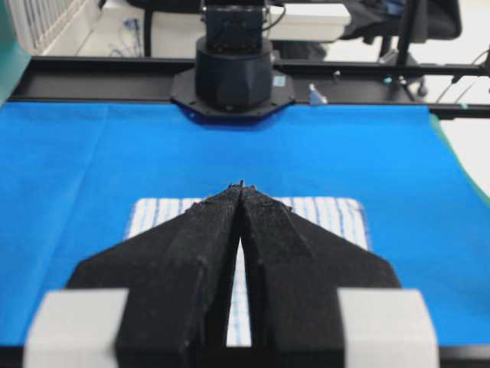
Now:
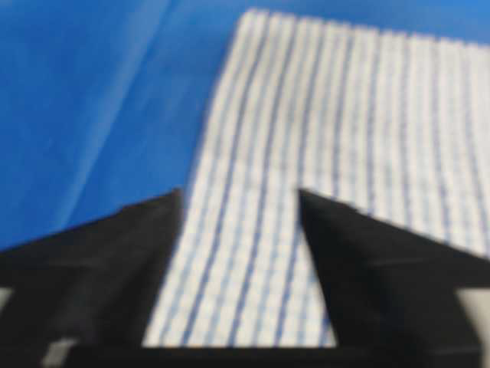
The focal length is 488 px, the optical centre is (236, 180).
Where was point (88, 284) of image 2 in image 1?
on the gripper
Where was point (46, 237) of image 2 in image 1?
on the gripper
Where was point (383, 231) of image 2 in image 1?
on the gripper
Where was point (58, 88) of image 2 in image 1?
out of view
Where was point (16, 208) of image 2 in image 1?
out of view
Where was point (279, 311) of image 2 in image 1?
out of view
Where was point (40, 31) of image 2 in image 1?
out of view
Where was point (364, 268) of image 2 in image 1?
on the gripper
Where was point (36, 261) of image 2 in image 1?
on the gripper
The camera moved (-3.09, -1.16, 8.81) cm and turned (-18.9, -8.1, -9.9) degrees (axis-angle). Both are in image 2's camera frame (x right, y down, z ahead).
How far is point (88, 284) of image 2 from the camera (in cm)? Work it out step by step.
Same point in image 1: it moves with the camera, so can't triangulate
Estimated depth ~ 10.9 cm
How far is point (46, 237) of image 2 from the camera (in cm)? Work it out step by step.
Same point in image 1: it moves with the camera, so can't triangulate
Estimated depth ~ 11.3 cm
